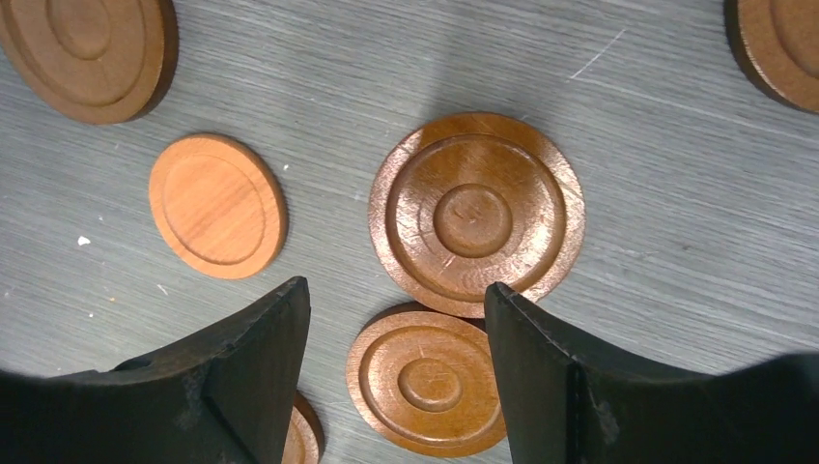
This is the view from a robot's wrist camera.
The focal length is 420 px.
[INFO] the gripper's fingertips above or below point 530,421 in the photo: above
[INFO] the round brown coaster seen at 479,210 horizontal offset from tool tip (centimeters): right: 4.1
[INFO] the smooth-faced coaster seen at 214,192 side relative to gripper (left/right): left
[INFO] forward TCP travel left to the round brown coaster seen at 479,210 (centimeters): 6.5
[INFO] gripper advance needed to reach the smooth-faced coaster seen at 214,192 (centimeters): 9.6
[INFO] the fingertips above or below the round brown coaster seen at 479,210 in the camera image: below
